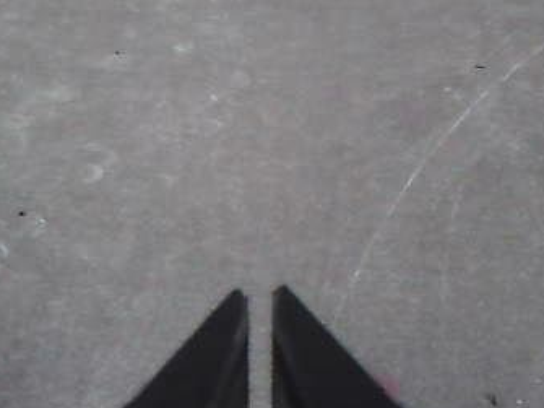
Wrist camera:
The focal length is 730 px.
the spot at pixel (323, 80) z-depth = 45 cm
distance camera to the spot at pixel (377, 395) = 9 cm
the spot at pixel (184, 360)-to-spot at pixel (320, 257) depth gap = 22 cm
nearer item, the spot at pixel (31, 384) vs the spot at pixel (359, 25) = the spot at pixel (31, 384)
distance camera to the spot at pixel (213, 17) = 52 cm
